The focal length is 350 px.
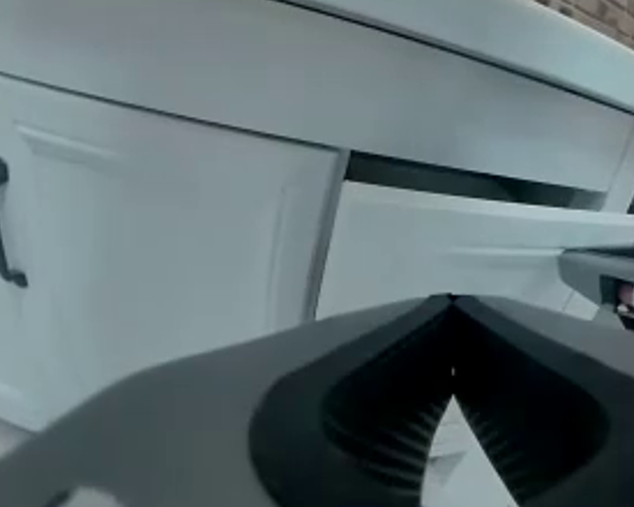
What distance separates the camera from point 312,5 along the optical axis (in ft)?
0.579

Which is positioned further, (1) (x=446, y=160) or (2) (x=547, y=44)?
(1) (x=446, y=160)

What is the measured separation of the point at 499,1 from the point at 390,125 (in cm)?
11.9

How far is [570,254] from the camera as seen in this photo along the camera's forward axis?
223mm

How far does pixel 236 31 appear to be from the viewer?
0.663 ft

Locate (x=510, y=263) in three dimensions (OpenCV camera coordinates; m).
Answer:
(0.142, 0.015, 0.243)

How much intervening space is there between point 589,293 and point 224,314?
0.300 m

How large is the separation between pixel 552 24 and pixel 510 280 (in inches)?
7.92

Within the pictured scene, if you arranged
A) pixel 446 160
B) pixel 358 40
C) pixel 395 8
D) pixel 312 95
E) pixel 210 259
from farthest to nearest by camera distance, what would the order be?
pixel 210 259, pixel 446 160, pixel 312 95, pixel 358 40, pixel 395 8

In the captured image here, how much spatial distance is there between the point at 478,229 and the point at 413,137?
85 millimetres

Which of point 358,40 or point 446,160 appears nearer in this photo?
point 358,40

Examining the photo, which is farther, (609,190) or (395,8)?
(609,190)

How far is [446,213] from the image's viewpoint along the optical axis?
0.716 ft

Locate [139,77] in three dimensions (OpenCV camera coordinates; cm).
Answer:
(-12.8, -10.7, 22.3)

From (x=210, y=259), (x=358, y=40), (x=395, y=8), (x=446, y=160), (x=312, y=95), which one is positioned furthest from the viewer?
(x=210, y=259)

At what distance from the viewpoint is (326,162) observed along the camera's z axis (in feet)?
0.858

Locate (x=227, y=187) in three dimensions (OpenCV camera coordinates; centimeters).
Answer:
(-6.8, -4.6, 27.3)

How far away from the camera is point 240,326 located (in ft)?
1.152

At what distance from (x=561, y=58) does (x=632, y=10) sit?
0.864 m

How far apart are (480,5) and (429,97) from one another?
3.07 inches

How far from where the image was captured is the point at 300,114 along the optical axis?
0.237 metres

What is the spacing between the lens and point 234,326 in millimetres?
351

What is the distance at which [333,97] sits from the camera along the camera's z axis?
0.747ft
